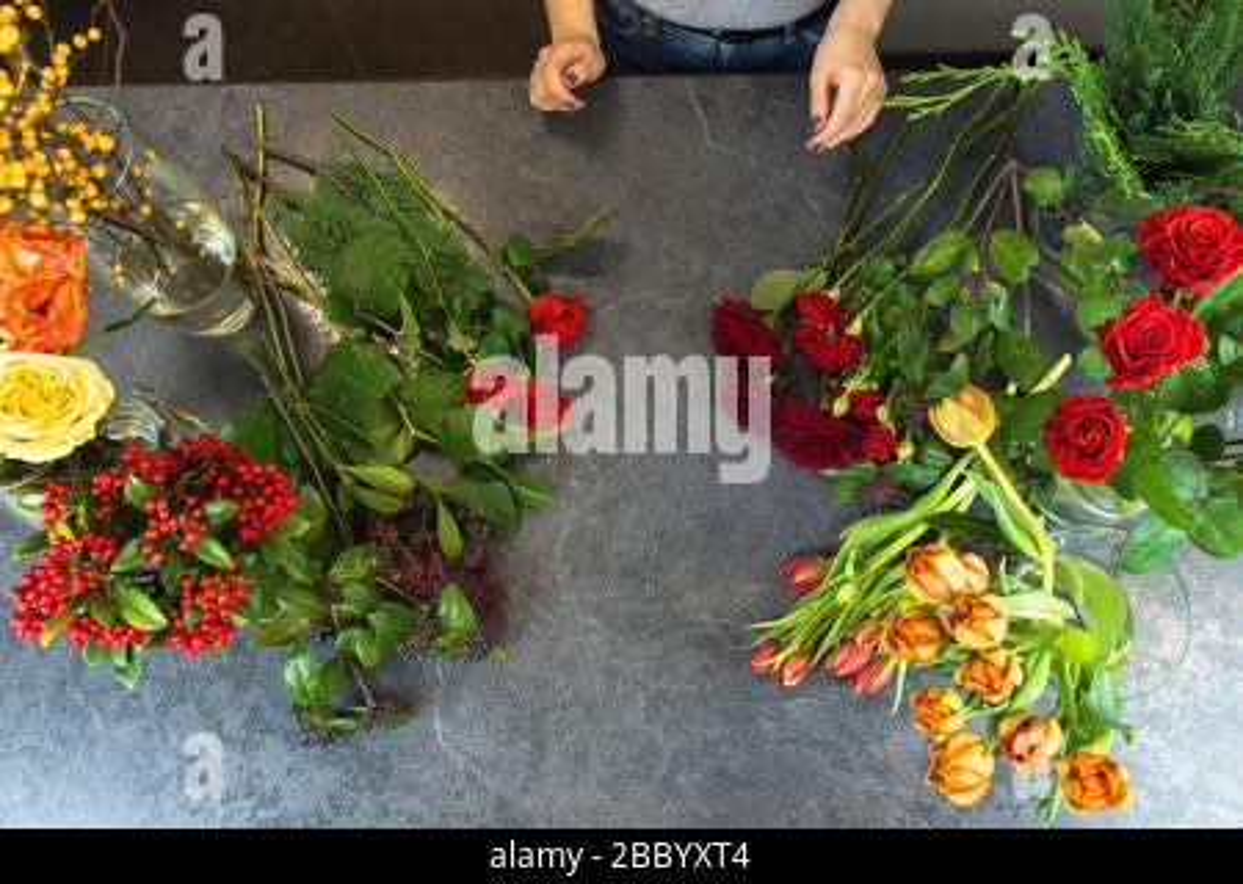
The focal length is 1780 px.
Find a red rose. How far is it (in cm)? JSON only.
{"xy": [1147, 341], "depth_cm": 130.5}
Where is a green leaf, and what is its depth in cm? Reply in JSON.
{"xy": [1095, 603], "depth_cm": 147.6}
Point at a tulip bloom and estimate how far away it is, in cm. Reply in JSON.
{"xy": [943, 573], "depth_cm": 134.7}
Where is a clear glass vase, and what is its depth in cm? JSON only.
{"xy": [161, 236], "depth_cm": 153.6}
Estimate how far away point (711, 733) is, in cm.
163.4
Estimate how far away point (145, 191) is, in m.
1.50
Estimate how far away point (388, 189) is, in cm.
163.9
